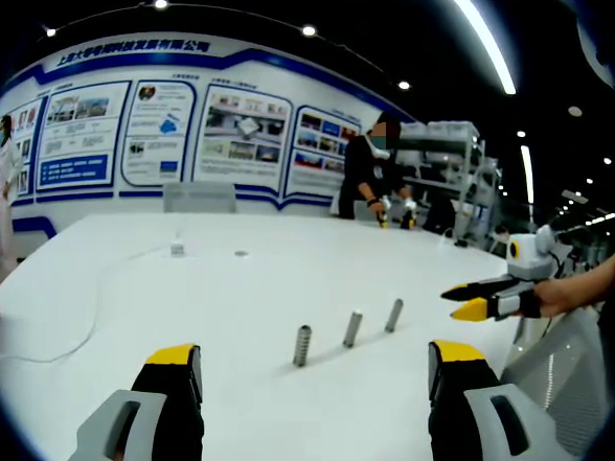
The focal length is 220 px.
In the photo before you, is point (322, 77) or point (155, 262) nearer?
point (155, 262)

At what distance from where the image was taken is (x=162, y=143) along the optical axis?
165.3 centimetres

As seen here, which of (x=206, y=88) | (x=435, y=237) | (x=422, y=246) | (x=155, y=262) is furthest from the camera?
(x=206, y=88)

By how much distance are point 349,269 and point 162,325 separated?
0.471 meters

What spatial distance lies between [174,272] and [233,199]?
35.52 inches

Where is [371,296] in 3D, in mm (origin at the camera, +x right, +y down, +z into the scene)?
(136, 139, 441)

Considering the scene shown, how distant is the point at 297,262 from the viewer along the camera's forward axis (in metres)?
0.577

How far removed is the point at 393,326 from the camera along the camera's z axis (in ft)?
1.053

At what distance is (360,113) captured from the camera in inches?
104.82

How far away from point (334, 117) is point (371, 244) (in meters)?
2.153

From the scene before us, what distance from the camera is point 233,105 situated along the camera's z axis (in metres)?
1.892

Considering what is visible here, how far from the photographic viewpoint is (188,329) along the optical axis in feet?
0.831

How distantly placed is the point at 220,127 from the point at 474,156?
2.905 metres

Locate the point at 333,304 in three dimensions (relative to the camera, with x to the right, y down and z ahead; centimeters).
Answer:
(4.7, 13.7, 39.1)

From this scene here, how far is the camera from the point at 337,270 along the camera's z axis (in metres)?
0.566

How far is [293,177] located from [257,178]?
41.6cm

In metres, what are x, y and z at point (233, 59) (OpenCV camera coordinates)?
(-0.774, -1.810, 1.714)

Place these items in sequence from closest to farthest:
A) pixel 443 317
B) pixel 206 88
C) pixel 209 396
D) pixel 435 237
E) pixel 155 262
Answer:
pixel 209 396
pixel 443 317
pixel 155 262
pixel 435 237
pixel 206 88

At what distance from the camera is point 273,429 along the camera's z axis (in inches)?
5.53

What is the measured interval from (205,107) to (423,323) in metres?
2.318

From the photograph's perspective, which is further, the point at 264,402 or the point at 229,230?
the point at 229,230

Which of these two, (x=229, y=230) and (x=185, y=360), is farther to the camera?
(x=229, y=230)

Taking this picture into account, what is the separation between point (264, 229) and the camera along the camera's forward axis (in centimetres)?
86.8
